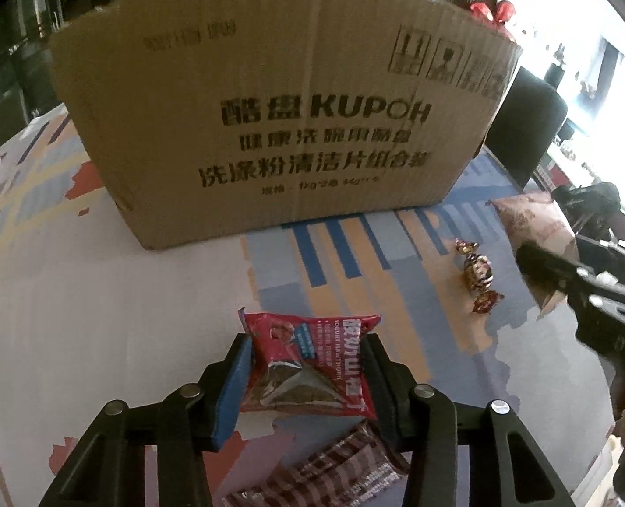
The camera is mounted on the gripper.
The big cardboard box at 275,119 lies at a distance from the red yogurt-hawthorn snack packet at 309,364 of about 106 millimetres.
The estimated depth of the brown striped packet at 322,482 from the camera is 94 millimetres.
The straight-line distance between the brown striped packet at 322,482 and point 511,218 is 181 millimetres.
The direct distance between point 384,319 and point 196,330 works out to 110 millimetres.
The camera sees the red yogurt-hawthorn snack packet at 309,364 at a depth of 108 millimetres.
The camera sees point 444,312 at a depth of 159 millimetres.
